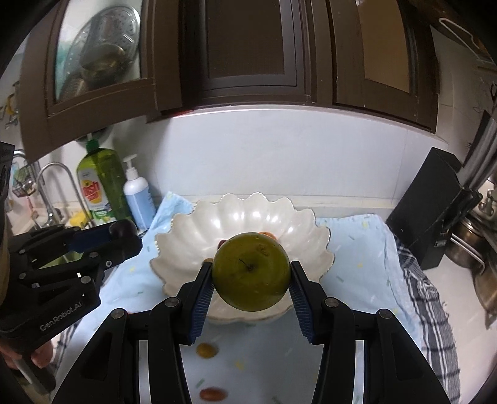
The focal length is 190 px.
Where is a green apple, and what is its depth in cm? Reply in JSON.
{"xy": [251, 272], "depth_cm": 9.5}
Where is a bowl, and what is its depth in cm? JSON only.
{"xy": [186, 230], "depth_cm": 35.4}
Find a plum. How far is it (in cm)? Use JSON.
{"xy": [123, 230], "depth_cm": 13.3}
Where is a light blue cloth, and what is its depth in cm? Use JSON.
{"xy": [357, 258], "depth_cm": 31.7}
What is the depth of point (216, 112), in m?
0.33
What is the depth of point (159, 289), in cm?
28.0
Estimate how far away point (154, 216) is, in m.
0.42
